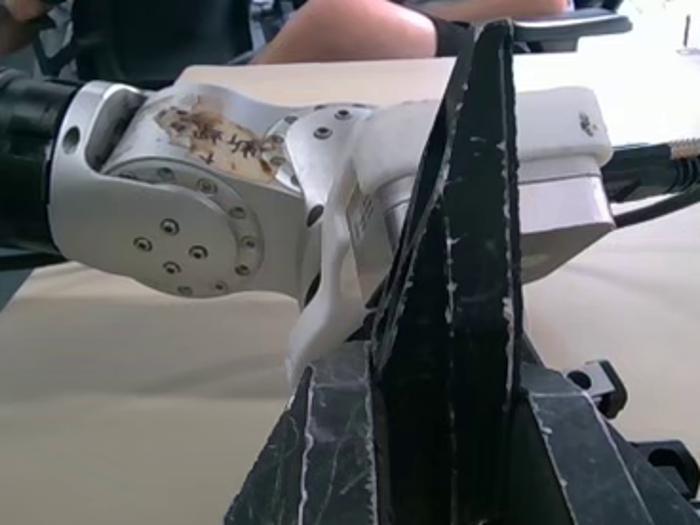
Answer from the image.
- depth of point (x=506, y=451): 7.9 cm
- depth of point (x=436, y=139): 9.2 cm
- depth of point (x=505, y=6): 124.0 cm
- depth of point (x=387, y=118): 16.2 cm
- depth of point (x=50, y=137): 22.3 cm
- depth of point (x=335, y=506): 6.1 cm
